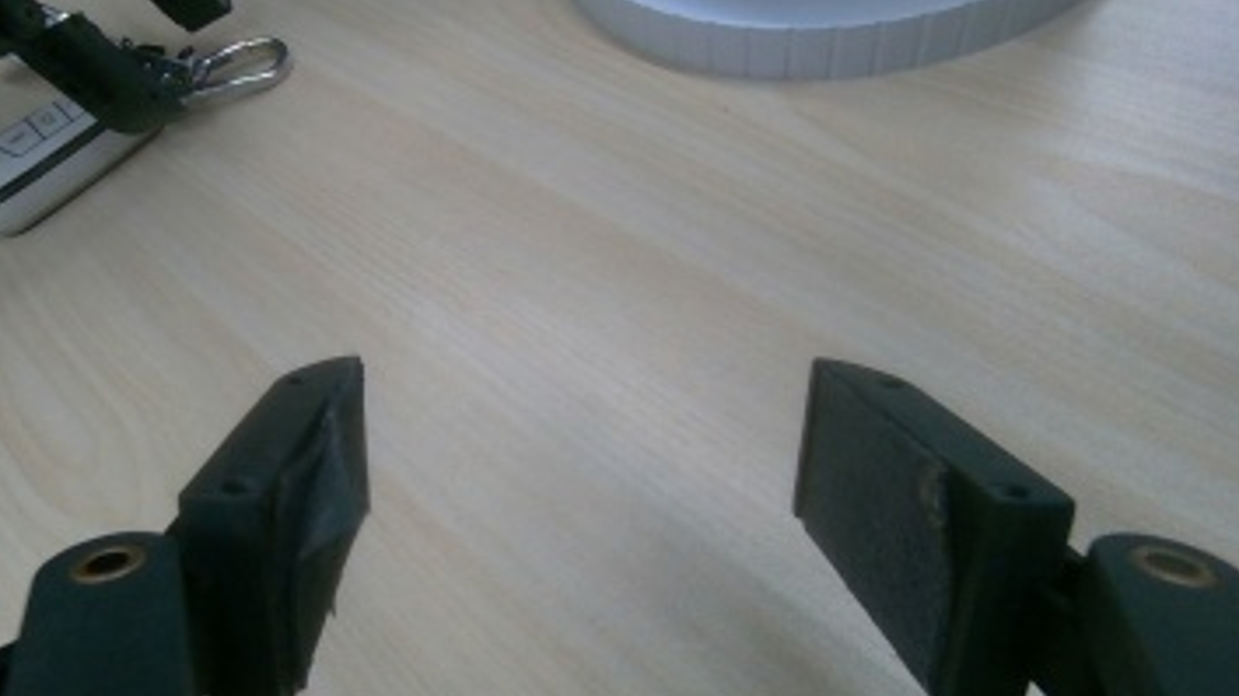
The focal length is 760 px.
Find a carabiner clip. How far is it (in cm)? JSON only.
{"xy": [250, 68], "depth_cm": 26.0}
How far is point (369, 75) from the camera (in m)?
0.243
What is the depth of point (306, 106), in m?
0.242
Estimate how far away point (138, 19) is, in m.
0.295
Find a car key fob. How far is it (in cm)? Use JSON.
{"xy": [54, 155], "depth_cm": 23.4}
